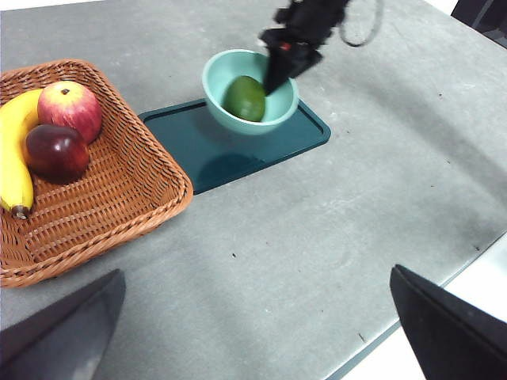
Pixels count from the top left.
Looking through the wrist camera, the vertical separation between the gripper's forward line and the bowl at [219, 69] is 5.4 cm up.
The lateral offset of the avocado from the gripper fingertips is 2.0 cm left.
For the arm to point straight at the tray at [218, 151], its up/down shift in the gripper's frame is 5.5 cm down.
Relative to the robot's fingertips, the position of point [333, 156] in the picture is higher.
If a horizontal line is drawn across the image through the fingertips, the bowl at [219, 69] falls above it.
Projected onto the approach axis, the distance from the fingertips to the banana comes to 25.6 cm.
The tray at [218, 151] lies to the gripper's left.
